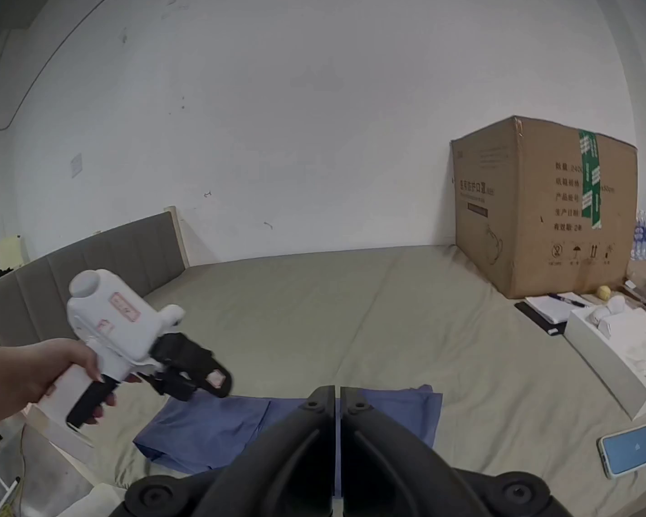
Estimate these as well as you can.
What is the depth value of the point at (x=384, y=240), in inches? Reply in plain English.
From the lens, the point at (x=384, y=240) is about 48.6 inches away.
From the camera, how far is the point at (x=132, y=205), in inches? Reply in plain English.
In camera coordinates, the point at (x=132, y=205) has a depth of 56.4 inches.
What depth would a depth sensor at the camera report for the point at (x=287, y=129), in inches? Reply in plain English.
The depth of the point at (x=287, y=129) is 45.3 inches.
Which is nearer to us in this shot, the point at (x=320, y=320) or the point at (x=431, y=270)? Reply in plain English.
Comparing the point at (x=320, y=320) with the point at (x=431, y=270), the nearer to the camera is the point at (x=320, y=320).
Is the point at (x=267, y=86) nearer the camera than the point at (x=418, y=445) is? Yes or no?
No.
Estimate the distance that separates the point at (x=418, y=445) and the point at (x=384, y=240). Answer in inches. Reply in plain English.
The direct distance between the point at (x=418, y=445) and the point at (x=384, y=240) works out to 47.9 inches.
how far between the point at (x=431, y=270) and the point at (x=287, y=129)
Answer in inches. Reply in plain English.
The distance from the point at (x=431, y=270) to the point at (x=287, y=129) is 36.0 inches.
